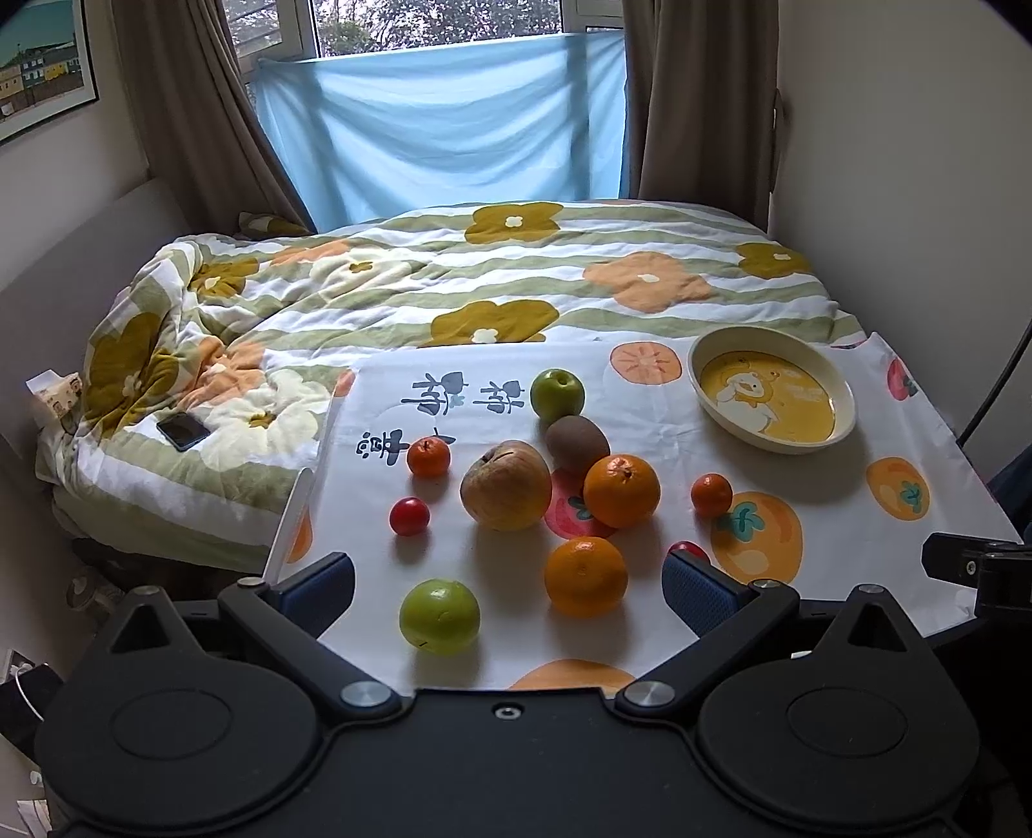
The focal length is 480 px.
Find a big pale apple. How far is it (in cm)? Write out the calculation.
Pixel: (507, 485)
Opposite edges: (477, 522), (542, 457)
Size in pixels = sqrt((542 - 477)^2 + (522 - 457)^2) = 92 px
Real size ≈ 7.0 cm
Distance from the camera = focal length * real size / size in pixels = 480 * 7.0 / 92 = 36.5 cm
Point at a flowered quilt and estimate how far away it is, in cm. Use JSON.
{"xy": [452, 284], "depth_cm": 108.1}
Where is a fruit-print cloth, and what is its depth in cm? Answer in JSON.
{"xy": [645, 400], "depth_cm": 48.8}
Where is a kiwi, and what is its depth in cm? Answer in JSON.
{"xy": [576, 443], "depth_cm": 41.4}
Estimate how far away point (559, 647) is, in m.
0.321
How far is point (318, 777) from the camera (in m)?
0.044
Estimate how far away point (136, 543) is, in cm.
74.5
